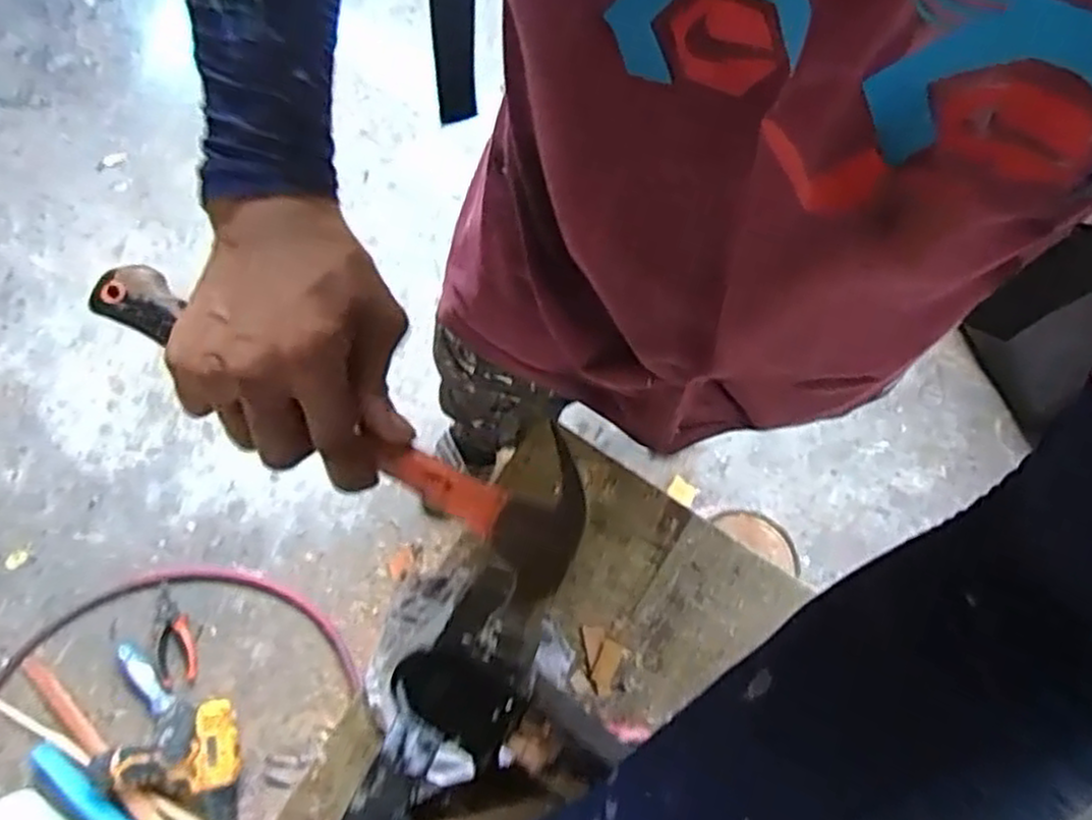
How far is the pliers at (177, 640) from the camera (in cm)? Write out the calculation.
Edges: (170, 588), (170, 689)
Physical size across the line of sight ≈ 16.3 cm
Apparent size = 689 − 588 = 101 px
Focal length ≈ 750 px
Distance = focal length × physical size ÷ apparent size = 750 × 16.3 ÷ 101 = 121.0 cm
